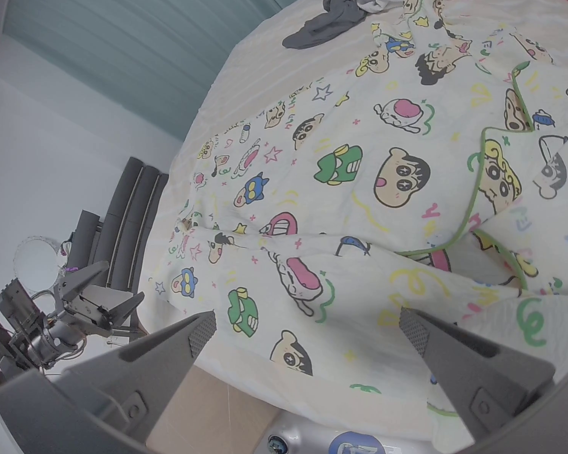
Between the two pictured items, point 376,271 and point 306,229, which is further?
point 306,229

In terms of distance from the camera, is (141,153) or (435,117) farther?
(141,153)

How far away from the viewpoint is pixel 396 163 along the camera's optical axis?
13.1 centimetres

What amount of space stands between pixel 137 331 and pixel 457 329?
2.30 m

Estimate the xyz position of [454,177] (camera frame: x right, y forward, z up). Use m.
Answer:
(0.109, 0.096, 0.031)

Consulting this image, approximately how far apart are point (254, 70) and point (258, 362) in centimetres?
61.1

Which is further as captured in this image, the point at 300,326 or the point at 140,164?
the point at 140,164

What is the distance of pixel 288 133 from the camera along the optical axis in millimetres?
233

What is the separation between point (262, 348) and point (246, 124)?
1.041 feet

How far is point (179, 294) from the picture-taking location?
0.831 ft

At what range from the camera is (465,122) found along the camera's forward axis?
0.10 m

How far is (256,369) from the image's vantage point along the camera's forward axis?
15.9 centimetres

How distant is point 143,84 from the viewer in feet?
4.23

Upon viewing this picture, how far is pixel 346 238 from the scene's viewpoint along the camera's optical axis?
12.0 centimetres

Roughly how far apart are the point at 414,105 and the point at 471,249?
0.14 m

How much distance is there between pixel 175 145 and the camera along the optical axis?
1.98m

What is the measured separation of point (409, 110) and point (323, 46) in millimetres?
264

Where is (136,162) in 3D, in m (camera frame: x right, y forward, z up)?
(-1.438, 1.601, 0.598)

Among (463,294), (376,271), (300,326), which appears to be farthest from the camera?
(300,326)

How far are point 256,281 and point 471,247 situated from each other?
0.513ft

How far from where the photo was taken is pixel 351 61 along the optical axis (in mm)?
206

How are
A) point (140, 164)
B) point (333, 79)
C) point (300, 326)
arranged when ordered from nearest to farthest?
point (300, 326), point (333, 79), point (140, 164)

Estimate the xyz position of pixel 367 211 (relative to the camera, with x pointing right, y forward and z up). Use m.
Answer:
(0.059, 0.130, 0.011)
